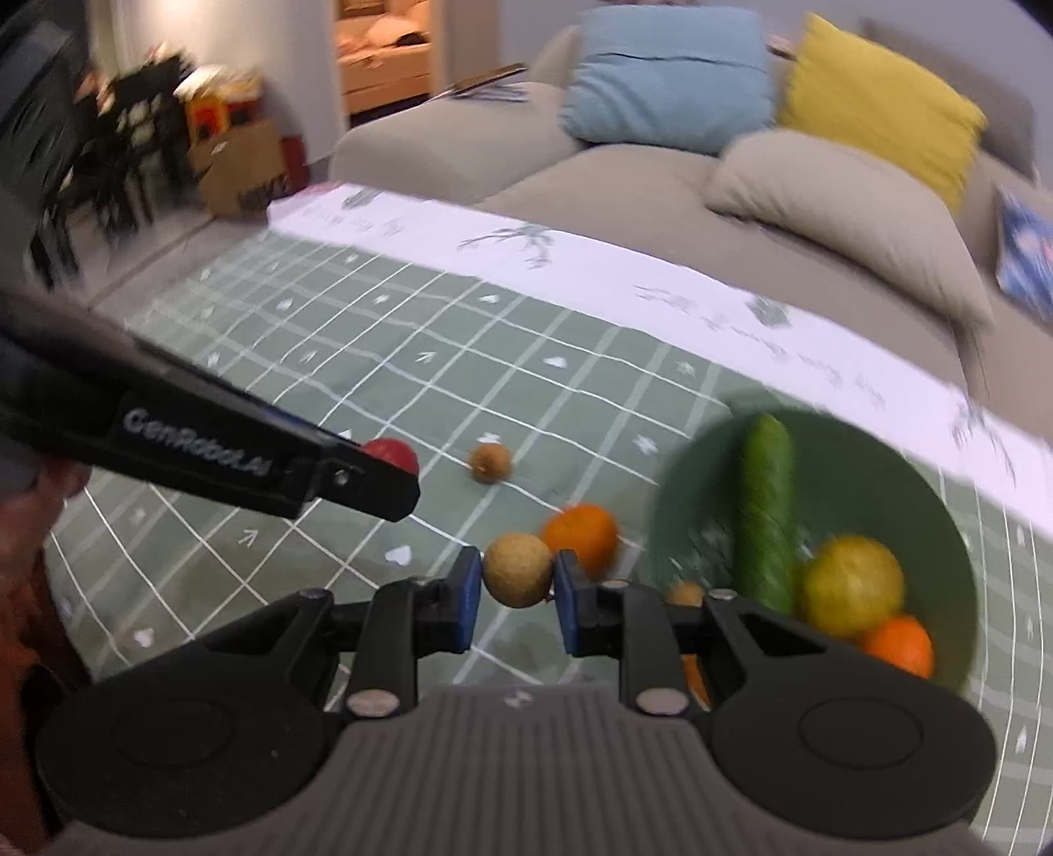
Would you say the cucumber is farther from the viewer than the tan round fruit located at <517, 568>, or closer to the viewer? farther
Is the small brown fruit located at <491, 463> thinner than 1 cm across? (yes/no) No
right or left: where does the tan round fruit located at <517, 568> have to go to get to the cucumber? right
From the camera's view, does the tan round fruit located at <517, 568> sit to the right or to the left of the green bowl located at <698, 475>? left
Toward the yellow-green fruit located at <853, 587>: does the small brown fruit located at <491, 463> go closer to the camera or farther from the camera? closer
When the tan round fruit located at <517, 568> is moved to the yellow-green fruit located at <853, 587>, does it go right or left in the photo? right
Keeping the cucumber where it is, which way must the small brown fruit located at <491, 463> be moved to reach it, right or left? right
